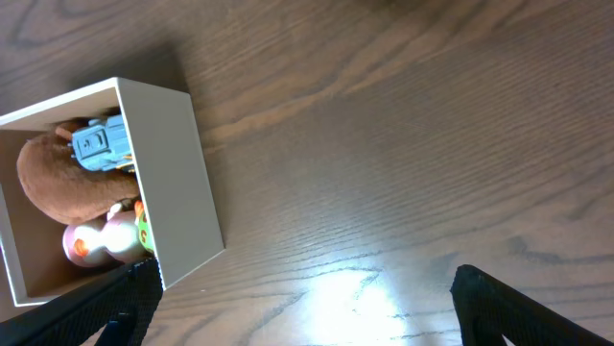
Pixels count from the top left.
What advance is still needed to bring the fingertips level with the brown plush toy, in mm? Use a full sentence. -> Ignoring sideways offset, the brown plush toy is ahead of the fingertips along the tool axis by 206 millimeters.
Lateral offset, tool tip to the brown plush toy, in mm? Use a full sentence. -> For the fingers to line up with the brown plush toy, the hand should shift 239 millimeters left.
